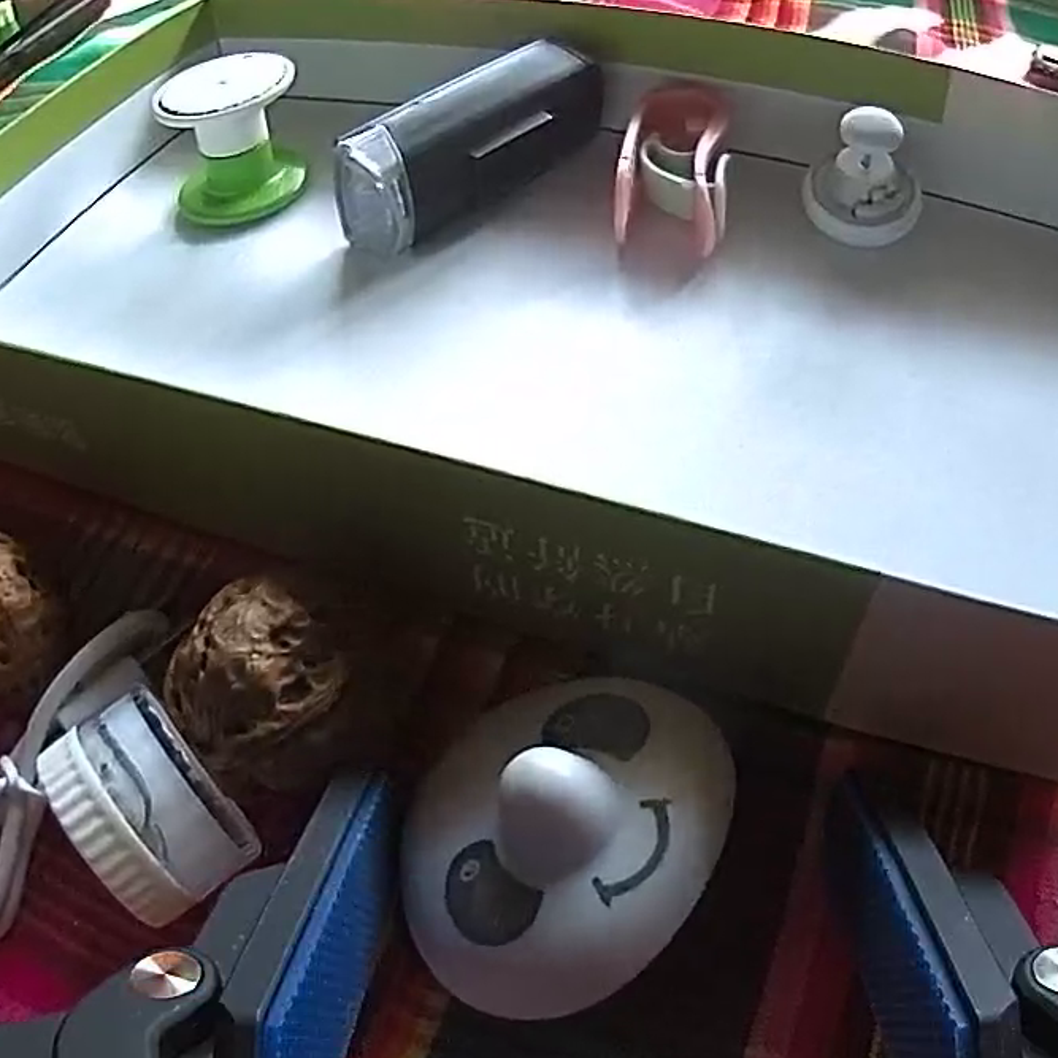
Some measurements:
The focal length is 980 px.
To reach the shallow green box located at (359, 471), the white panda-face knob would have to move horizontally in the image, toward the left.
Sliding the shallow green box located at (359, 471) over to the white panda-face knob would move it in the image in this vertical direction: down.
